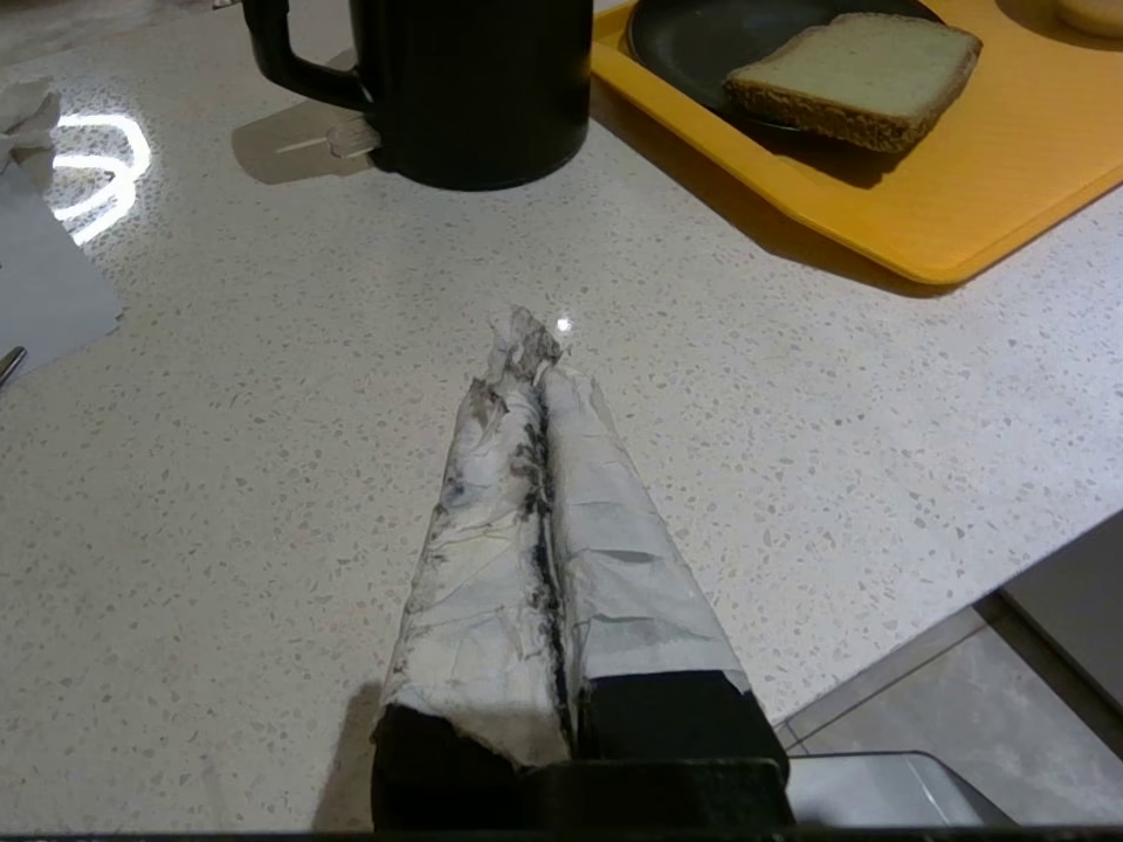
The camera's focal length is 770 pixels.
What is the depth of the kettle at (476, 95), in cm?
43.8
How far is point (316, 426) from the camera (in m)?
0.358
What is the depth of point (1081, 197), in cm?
41.0
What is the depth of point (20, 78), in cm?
56.3
